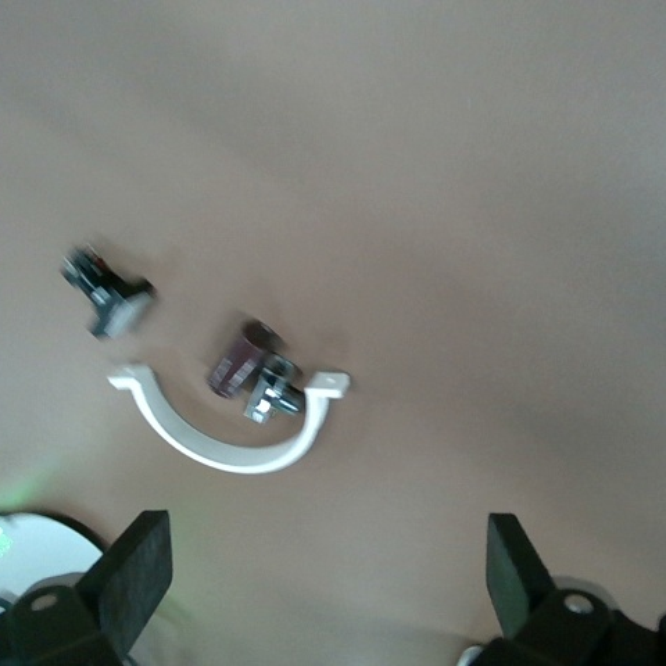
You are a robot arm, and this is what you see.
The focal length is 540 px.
can u tell if the white curved clip is left or right of gripper

left

Approach-axis distance from fingertips to the white curved clip, please.

about 9.5 inches

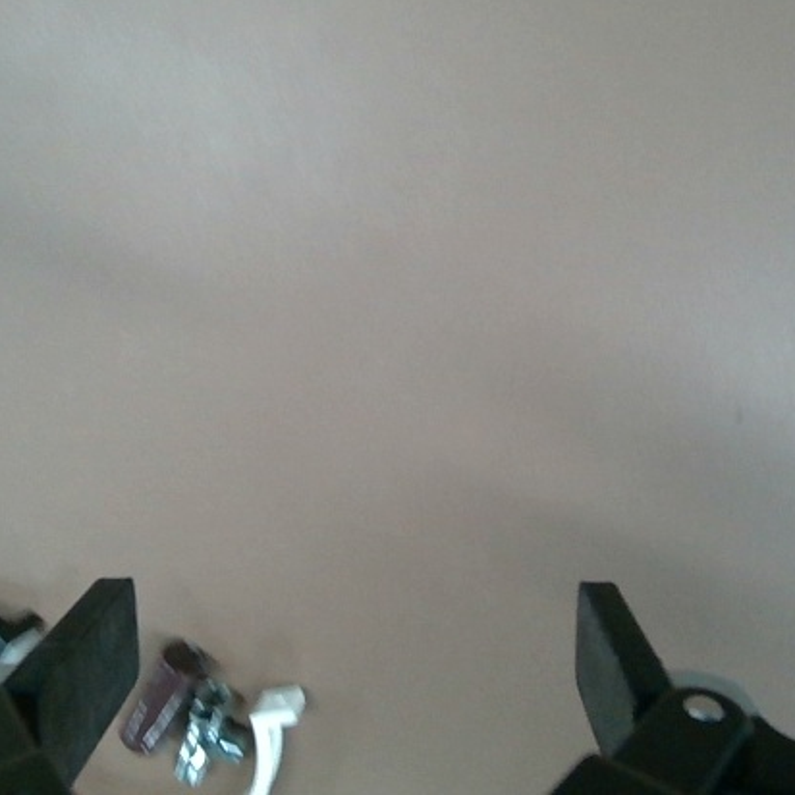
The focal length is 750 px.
can u tell if the white curved clip is left or right of gripper

left

Approach-axis distance from fingertips to the white curved clip, please.

about 10.3 inches

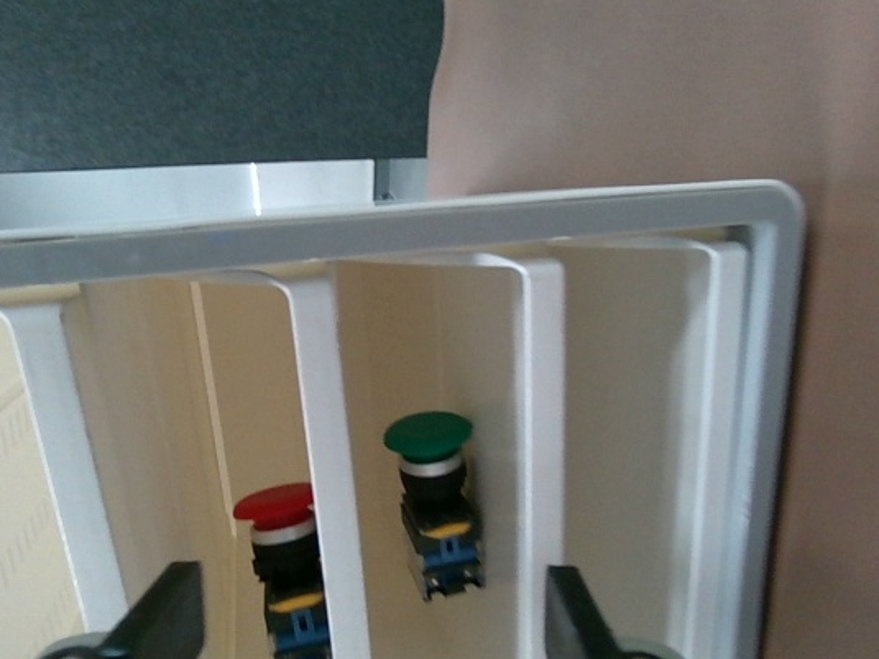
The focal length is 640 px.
can u tell if the green round cap is left or right of gripper

right

Approach-axis distance from fingertips to the red button, please.

about 3.7 inches

